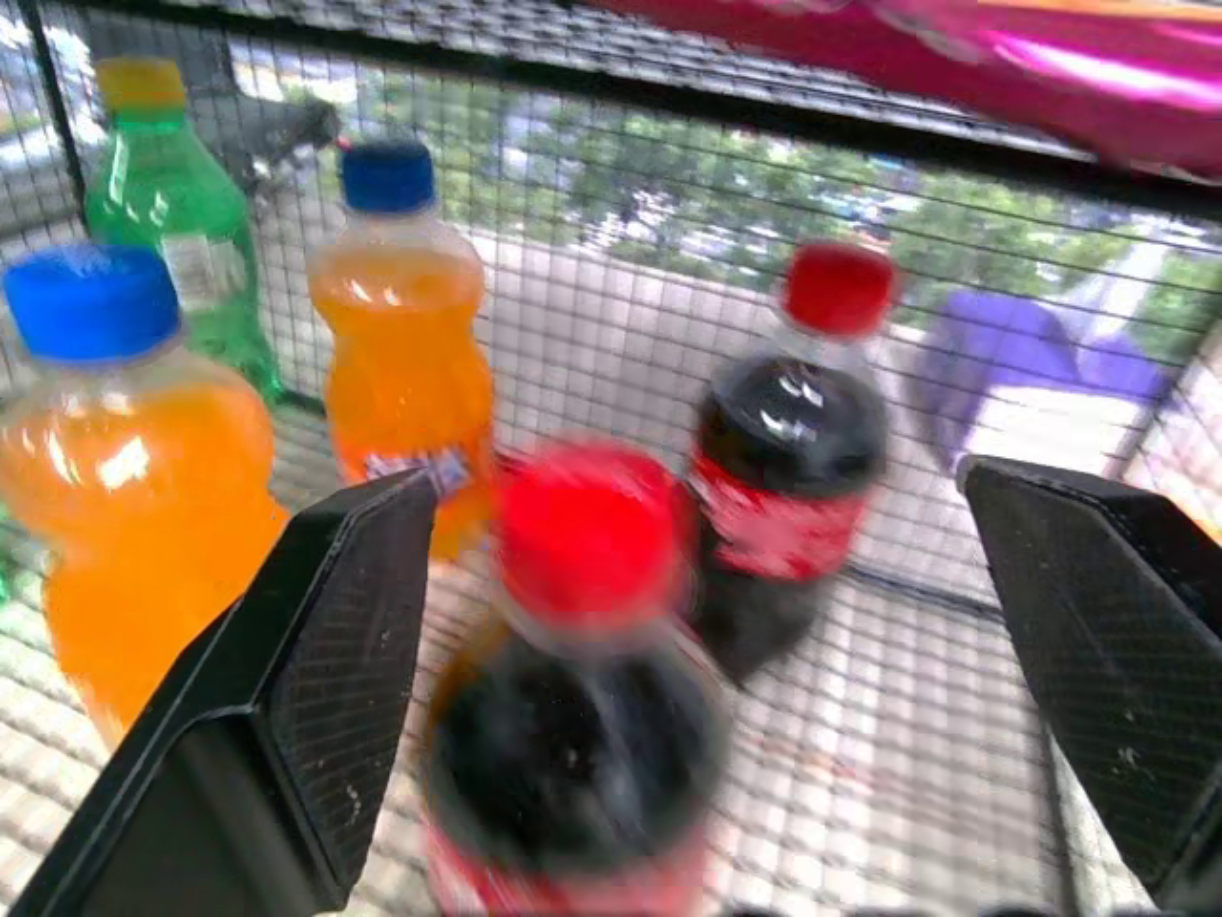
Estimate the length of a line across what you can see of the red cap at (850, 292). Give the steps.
Real size: about 3.1 cm
Edge pixels: (789, 272), (889, 305)
Size in the image = sqrt((889 - 789)^2 + (305 - 272)^2) = 105 px
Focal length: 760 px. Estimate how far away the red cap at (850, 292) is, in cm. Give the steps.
Distance from the camera = focal length * real size / size in the image = 760 * 3.1 / 105 = 22.4 cm
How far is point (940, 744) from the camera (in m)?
0.262
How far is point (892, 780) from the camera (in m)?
0.249
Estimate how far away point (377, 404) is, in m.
0.255
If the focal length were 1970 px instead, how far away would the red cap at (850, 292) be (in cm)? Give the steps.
Distance from the camera = focal length * real size / size in the image = 1970 * 3.1 / 105 = 58.2 cm
